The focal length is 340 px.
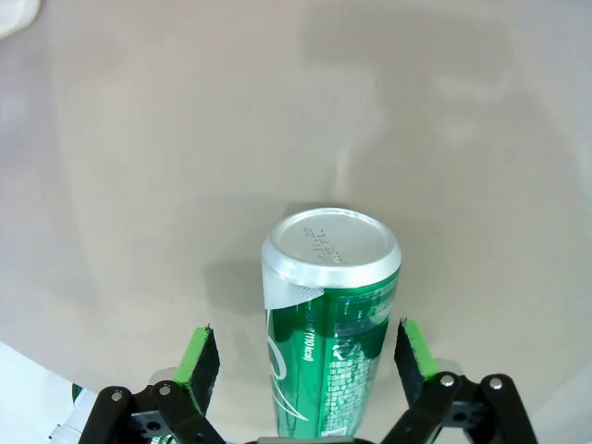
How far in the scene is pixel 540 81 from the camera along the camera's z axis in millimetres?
97

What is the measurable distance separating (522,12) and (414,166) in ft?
0.254

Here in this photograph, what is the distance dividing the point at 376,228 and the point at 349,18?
0.259 ft

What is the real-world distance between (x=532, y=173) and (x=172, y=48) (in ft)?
0.515

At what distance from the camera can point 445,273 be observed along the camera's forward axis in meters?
0.142

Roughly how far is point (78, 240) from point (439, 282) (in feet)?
0.672

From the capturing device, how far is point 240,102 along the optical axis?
0.126 m

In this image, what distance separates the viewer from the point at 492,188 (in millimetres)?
121

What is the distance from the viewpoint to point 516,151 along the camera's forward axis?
4.40 inches

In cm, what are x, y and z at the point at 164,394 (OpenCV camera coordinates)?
(-4.1, 4.9, 8.7)

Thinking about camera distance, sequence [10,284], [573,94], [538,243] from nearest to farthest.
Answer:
[573,94]
[538,243]
[10,284]

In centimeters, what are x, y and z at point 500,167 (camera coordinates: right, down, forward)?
(8.0, -2.4, 11.6)

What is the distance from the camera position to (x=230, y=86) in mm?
124

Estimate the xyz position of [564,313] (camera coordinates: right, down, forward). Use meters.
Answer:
(0.141, 0.045, 0.137)

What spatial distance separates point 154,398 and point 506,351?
173mm

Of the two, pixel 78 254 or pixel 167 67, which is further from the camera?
pixel 78 254

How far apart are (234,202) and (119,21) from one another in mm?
101

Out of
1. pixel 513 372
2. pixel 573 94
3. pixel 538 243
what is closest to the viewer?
pixel 573 94

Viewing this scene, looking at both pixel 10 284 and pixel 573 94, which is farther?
pixel 10 284

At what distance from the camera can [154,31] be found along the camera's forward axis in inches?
4.60

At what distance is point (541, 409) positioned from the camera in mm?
172

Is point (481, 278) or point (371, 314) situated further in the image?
point (481, 278)

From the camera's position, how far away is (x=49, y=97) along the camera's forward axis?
5.42 inches
